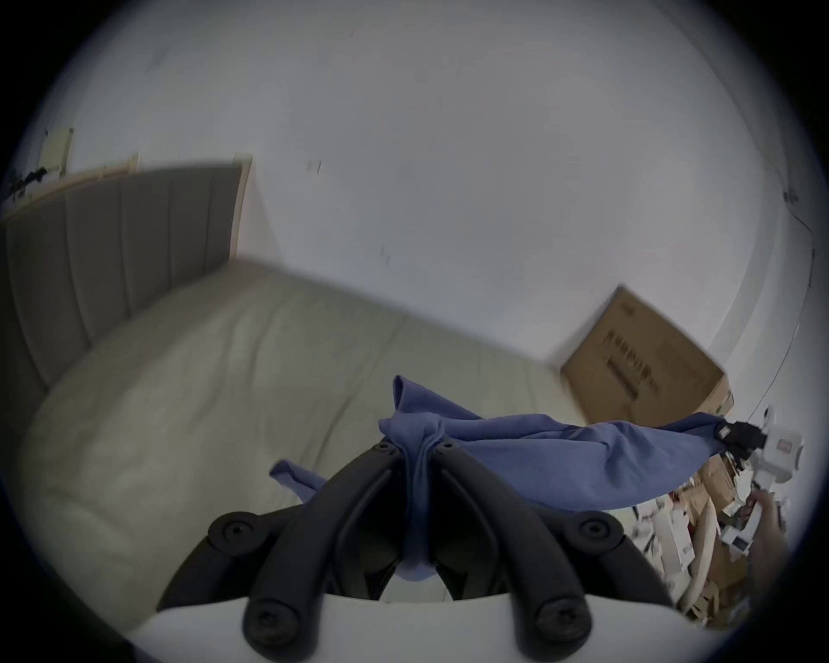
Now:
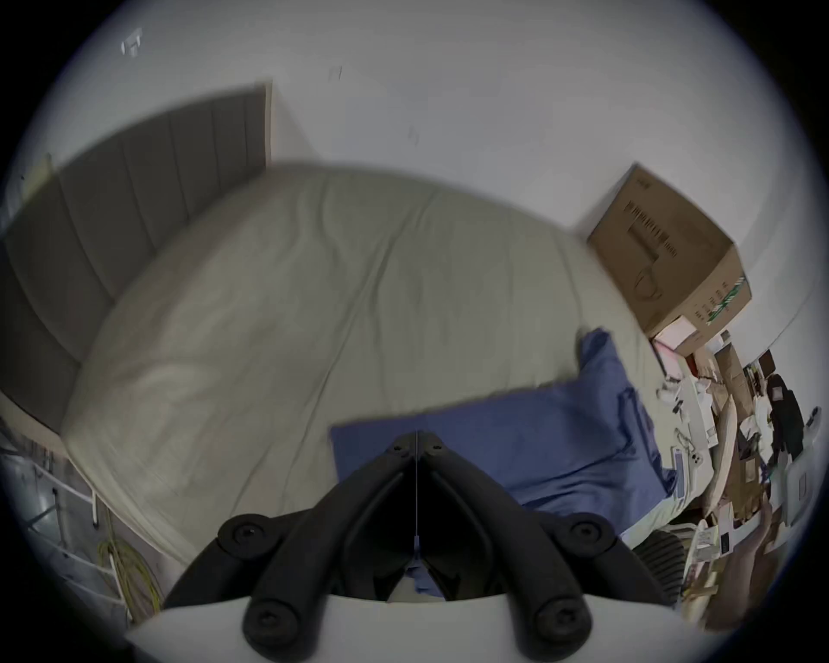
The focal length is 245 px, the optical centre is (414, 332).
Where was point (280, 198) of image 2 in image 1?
[223, 316]
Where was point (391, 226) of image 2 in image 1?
[333, 385]
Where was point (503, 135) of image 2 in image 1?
[481, 264]
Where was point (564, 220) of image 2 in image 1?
[537, 352]
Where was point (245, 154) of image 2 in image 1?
[206, 245]
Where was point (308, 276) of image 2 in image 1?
[223, 453]
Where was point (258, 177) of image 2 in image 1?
[218, 271]
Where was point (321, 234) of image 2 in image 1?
[249, 388]
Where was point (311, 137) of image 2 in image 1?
[278, 239]
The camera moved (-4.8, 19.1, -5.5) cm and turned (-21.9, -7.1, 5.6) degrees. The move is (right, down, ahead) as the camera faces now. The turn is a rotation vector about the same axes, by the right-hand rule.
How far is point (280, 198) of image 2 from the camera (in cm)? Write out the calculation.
In image 1: (223, 316)
Lens distortion: too large to triangulate
Estimated depth ≈ 56.6 cm
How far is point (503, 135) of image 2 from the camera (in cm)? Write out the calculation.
In image 1: (481, 264)
Lens distortion: too large to triangulate
Estimated depth ≈ 68.0 cm
